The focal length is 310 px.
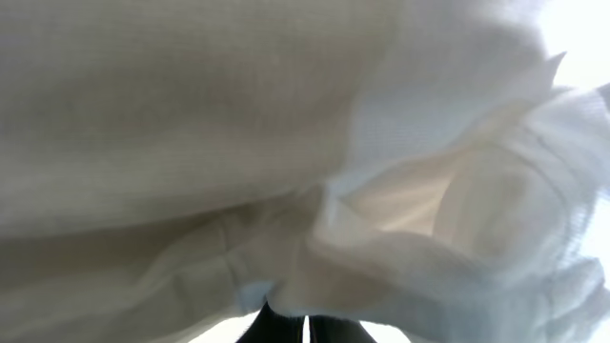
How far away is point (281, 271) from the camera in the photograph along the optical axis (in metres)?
0.08

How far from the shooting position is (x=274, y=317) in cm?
6.2

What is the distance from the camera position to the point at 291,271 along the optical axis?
0.08 metres

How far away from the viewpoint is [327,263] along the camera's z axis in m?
0.08

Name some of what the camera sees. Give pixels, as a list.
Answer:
- white cloth [285, 143]
